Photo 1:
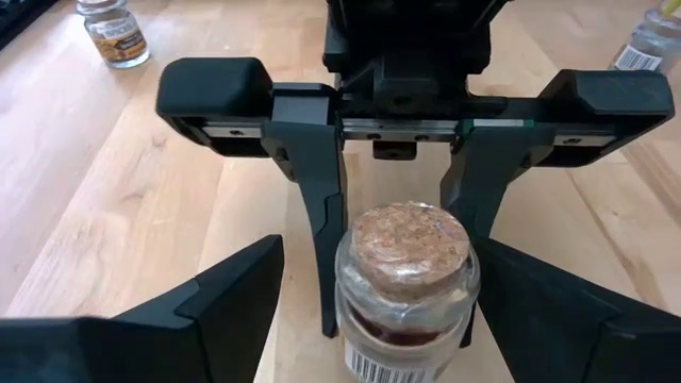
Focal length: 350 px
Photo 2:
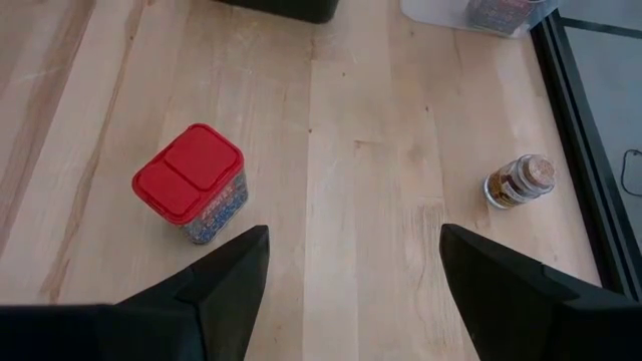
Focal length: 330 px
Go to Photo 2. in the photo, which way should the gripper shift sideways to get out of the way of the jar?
left

